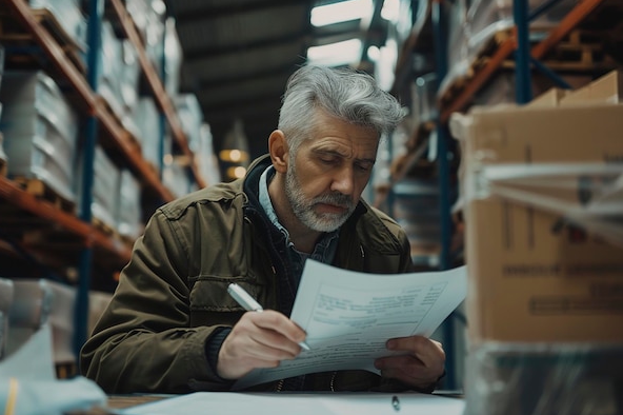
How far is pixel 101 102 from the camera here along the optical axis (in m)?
5.55

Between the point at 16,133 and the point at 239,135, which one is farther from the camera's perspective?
the point at 239,135

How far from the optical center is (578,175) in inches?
46.1

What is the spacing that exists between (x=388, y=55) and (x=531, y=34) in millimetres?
4800

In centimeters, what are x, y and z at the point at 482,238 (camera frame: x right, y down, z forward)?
(28, 5, 119)

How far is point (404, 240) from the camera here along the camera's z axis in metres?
2.89

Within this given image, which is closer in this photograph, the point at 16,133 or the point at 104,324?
the point at 104,324

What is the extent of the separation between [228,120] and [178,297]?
15.2 metres

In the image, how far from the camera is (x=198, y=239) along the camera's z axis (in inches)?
97.0

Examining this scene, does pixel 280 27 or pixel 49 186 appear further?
pixel 280 27

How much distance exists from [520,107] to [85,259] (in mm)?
4646

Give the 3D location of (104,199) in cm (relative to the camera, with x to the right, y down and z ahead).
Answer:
(-166, -6, 586)

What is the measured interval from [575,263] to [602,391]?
7.9 inches

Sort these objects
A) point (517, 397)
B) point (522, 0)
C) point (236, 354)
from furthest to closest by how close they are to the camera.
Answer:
point (522, 0), point (236, 354), point (517, 397)

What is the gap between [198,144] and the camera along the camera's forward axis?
1119 centimetres

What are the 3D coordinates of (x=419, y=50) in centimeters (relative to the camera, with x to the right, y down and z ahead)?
(110, -161, 748)

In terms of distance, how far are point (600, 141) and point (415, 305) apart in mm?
663

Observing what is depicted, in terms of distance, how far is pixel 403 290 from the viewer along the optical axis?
161 cm

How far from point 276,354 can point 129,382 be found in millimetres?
583

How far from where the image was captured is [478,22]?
4896 millimetres

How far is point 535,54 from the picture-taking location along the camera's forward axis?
4324 mm

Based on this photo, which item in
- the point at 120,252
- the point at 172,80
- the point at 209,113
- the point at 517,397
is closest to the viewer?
the point at 517,397

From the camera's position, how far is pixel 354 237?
2761mm
